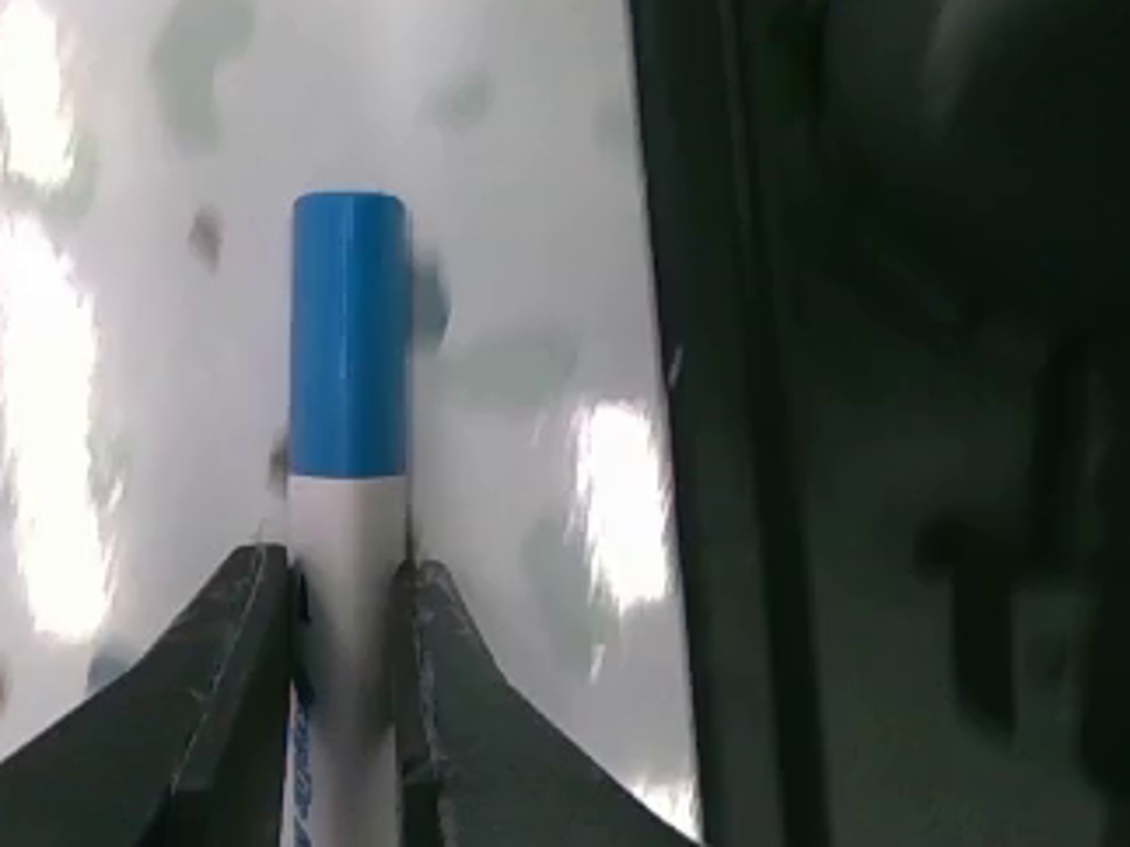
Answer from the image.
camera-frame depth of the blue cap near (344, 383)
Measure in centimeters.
About 14.0 centimeters.

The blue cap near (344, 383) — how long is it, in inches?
About 1.1 inches.

